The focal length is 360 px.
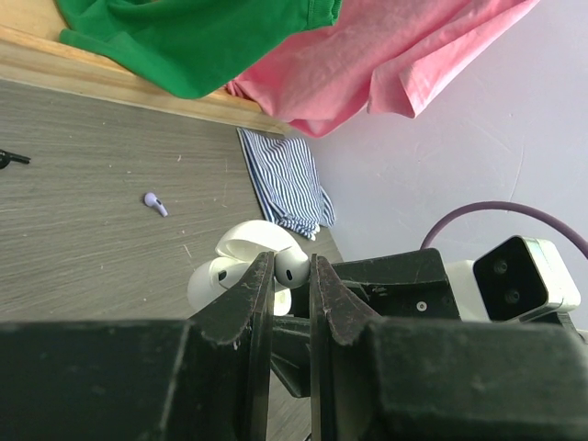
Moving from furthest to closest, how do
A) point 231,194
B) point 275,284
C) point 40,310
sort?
1. point 231,194
2. point 40,310
3. point 275,284

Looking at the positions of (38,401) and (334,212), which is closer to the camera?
(38,401)

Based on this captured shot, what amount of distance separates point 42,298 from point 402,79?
471 millimetres

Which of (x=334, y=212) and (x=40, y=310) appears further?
(x=334, y=212)

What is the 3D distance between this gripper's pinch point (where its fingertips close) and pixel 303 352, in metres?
0.062

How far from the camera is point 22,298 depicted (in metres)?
0.273

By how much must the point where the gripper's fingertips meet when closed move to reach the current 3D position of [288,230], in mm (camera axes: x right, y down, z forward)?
(-8, -2, 473)

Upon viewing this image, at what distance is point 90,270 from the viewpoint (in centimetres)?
32.3

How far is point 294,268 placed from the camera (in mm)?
137

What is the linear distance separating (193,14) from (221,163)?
0.206 meters

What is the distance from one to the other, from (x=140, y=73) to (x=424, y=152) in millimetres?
525

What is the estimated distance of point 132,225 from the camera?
1.246ft

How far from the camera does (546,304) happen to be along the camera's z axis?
7.02 inches

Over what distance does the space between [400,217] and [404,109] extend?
275 millimetres

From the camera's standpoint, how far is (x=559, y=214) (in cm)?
59.7

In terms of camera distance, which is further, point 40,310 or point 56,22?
point 56,22

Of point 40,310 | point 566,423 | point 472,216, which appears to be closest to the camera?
point 566,423

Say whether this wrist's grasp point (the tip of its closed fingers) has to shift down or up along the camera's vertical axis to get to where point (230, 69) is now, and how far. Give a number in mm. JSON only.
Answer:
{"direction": "up", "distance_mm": 194}

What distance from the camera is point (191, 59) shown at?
17.37 inches

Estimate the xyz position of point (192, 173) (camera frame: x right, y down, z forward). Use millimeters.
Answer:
(-139, -66, 492)

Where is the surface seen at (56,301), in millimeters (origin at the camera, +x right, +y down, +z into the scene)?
(-194, 65, 290)

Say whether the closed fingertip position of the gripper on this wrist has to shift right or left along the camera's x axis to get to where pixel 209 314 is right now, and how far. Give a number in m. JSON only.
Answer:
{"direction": "left", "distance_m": 0.018}

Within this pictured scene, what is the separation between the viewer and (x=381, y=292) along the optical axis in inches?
8.29

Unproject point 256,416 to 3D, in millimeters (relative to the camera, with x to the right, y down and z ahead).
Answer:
(-8, 42, 76)

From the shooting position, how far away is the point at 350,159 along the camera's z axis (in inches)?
30.91

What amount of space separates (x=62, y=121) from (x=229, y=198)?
0.750 ft

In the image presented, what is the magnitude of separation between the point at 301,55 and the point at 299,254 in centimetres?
54.4
